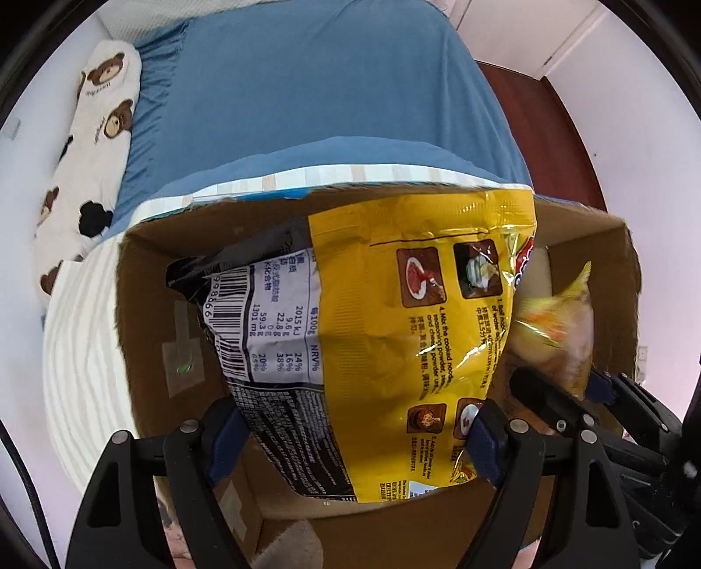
What's the z-distance of pixel (388, 193) from the camera?
~109 mm.
Distance of the yellow noodle packet near (394, 350) from the lens?
~74 mm.
Depth of the open cardboard box near (144, 307) from the viewer?
~108 mm.
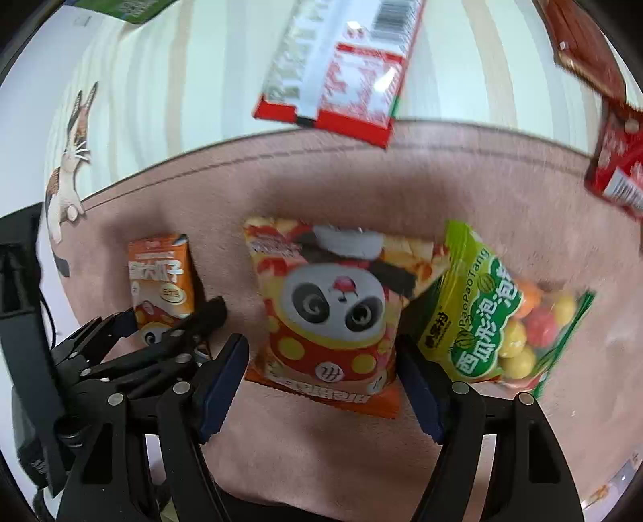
What's the z-distance of pixel (485, 198) from the camera?
~89 mm.
Distance of the orange packet near (160, 281) from the lens?
~149 mm.
Depth of the red-and-white packet near (342, 72) from the viewer?
~86 mm.
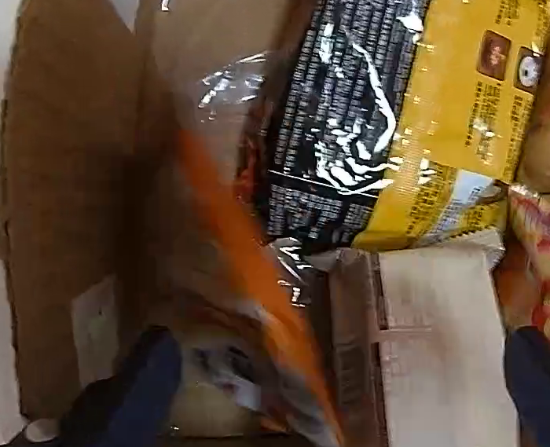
What's the z-distance of the cream wafer packet near (446, 372) from the camera?
~132 mm.
Distance of the orange packet near (249, 286) from the lens?
~151 mm.
Depth of pixel (425, 296) from the viewer?
~146 mm.
